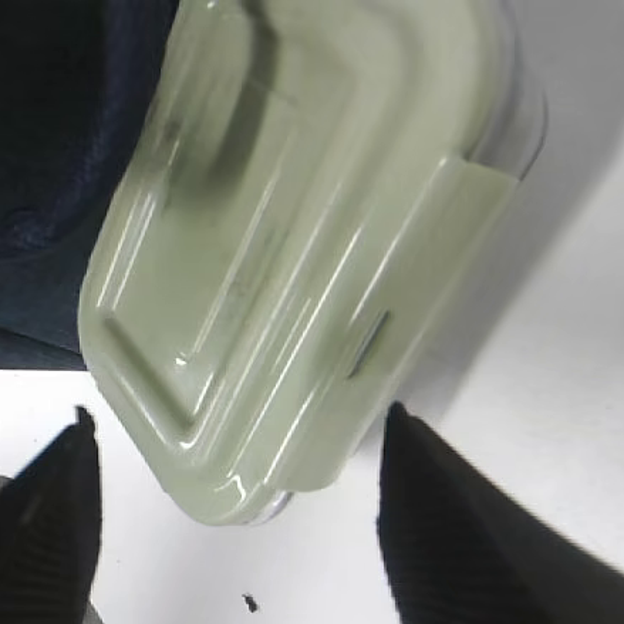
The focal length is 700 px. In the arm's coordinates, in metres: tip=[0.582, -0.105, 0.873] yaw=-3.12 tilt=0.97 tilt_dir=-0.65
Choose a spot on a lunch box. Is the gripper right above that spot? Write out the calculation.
Lunch box: pixel (300, 256)
Going straight down, the gripper lands at: (494, 437)
Error right in the picture ~ -0.009 m
Error up in the picture ~ 0.041 m
Picture right, in the arm's axes = (cos(yaw), sin(yaw)) = (cos(-3.12), sin(-3.12)) = (-1.000, -0.022)
Picture up, in the arm's axes = (-sin(yaw), cos(yaw)) = (0.022, -1.000)
Move = error right * picture right + error up * picture up = -0.009 * (-1.000, -0.022) + 0.041 * (0.022, -1.000) = (0.010, -0.041) m
Goal = tip + move = (0.582, -0.105) + (0.010, -0.041) = (0.592, -0.146) m
Distance to move = sqrt(0.010**2 + (-0.041)**2) = 0.042 m
Lined up (within 0.02 m)? 0.042 >= 0.02, so no
